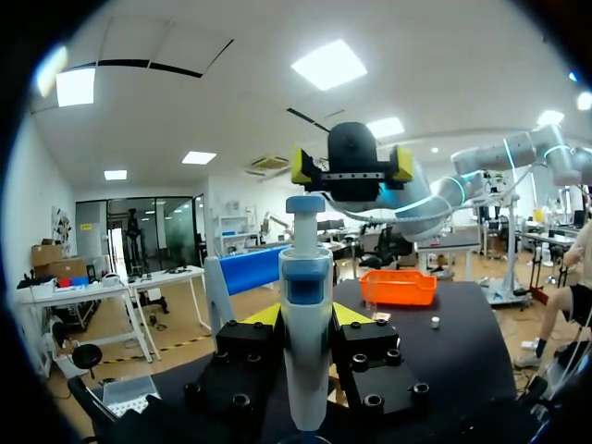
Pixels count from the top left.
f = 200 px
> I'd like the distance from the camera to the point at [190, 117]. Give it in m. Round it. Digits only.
2.0
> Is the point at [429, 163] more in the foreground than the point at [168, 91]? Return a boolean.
False
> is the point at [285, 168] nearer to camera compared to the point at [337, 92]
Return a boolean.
False
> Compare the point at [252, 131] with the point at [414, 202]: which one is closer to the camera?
point at [414, 202]
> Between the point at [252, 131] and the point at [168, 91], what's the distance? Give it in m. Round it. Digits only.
1.6
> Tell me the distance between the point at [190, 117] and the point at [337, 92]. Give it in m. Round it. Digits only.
2.0
